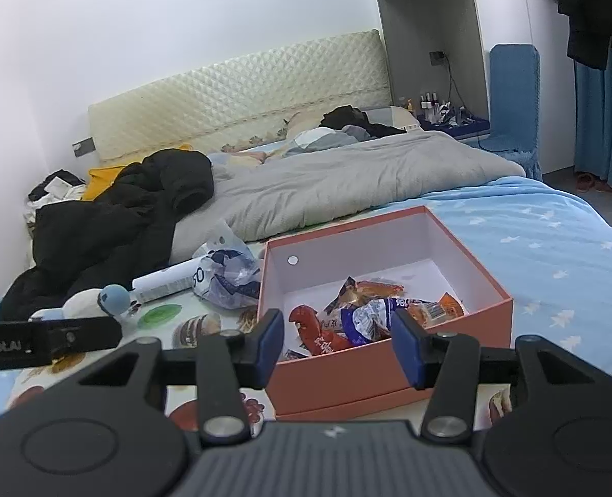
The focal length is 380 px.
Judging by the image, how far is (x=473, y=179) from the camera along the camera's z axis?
3.062 feet

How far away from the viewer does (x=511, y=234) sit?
0.711 metres

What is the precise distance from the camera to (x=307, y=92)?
2.019 meters

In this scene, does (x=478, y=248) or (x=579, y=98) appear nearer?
(x=478, y=248)

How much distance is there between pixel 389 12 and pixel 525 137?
1.083 m

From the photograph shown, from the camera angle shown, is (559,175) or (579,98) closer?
(579,98)

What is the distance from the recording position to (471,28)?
63.90 inches

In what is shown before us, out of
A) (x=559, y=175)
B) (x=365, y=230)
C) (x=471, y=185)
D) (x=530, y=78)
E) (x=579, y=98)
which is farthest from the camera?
(x=559, y=175)

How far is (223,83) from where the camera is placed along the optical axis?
6.418 ft

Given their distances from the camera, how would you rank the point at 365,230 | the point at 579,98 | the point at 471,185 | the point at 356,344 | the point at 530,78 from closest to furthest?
the point at 356,344, the point at 365,230, the point at 471,185, the point at 530,78, the point at 579,98

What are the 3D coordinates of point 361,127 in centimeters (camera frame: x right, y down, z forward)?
(22.5, -50.2, 150.8)

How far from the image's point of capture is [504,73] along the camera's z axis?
154.1 cm

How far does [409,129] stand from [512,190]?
2.925 ft

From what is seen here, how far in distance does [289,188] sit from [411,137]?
0.550 m

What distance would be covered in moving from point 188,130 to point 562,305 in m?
2.027

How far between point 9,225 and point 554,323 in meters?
2.288

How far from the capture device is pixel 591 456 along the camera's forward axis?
4.0 centimetres

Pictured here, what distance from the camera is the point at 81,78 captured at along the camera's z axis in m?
1.889

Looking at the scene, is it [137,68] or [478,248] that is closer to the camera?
[478,248]

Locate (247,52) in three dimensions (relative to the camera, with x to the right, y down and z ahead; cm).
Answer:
(-35.4, -112.4, 196.7)

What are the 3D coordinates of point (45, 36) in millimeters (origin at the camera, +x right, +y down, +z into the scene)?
(-1720, -1314, 1717)

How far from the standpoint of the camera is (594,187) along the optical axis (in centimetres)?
187.2

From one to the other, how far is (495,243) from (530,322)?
0.855 ft
